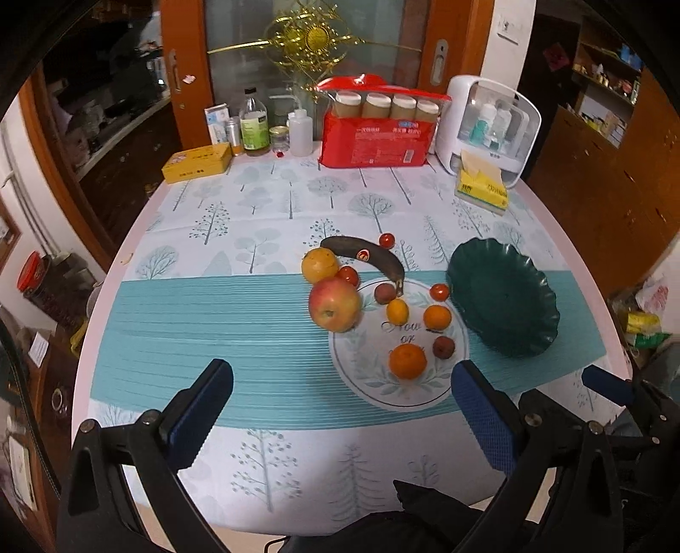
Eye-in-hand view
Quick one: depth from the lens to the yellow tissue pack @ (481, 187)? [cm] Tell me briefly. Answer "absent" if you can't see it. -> Around 51.7 centimeters.
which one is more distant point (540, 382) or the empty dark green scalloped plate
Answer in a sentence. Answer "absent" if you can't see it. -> The more distant is the empty dark green scalloped plate.
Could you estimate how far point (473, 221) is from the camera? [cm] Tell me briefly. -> 51.6 centimeters, roughly.
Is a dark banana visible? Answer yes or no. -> Yes.
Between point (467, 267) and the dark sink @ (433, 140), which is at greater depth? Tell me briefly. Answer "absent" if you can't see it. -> absent
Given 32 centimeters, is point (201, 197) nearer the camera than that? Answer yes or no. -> No.
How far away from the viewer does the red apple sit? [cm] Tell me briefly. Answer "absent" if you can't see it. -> 31.5 centimeters.
